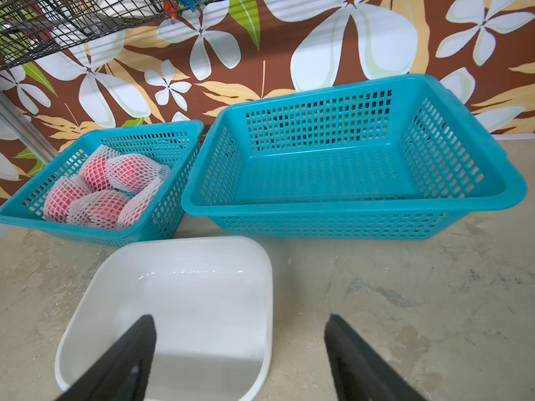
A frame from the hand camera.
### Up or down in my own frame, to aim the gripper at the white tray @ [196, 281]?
In the tool frame, pointing straight at the white tray @ [196, 281] requires the gripper to move down.

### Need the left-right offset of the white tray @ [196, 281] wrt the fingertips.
From here, 64 millimetres to the left.

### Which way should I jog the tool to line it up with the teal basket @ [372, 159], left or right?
Right, judging by the image.

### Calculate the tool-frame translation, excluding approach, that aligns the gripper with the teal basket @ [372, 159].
Move 235 millimetres to the right and 32 millimetres down.

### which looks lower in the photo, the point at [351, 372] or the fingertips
In the photo, the point at [351, 372] appears lower than the fingertips.

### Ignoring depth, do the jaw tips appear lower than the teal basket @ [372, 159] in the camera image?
Yes.

